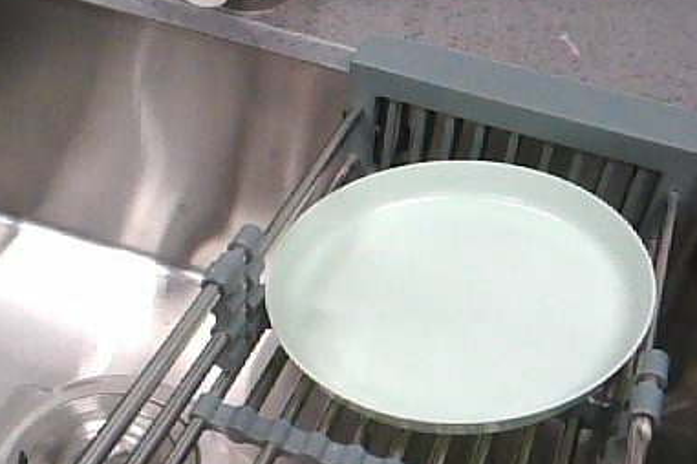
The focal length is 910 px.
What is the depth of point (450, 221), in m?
0.467
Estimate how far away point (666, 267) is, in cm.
42.6
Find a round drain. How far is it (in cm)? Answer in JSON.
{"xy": [48, 442], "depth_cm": 51.2}
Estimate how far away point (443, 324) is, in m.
0.416
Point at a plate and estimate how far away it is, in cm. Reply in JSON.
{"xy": [454, 296], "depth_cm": 43.0}
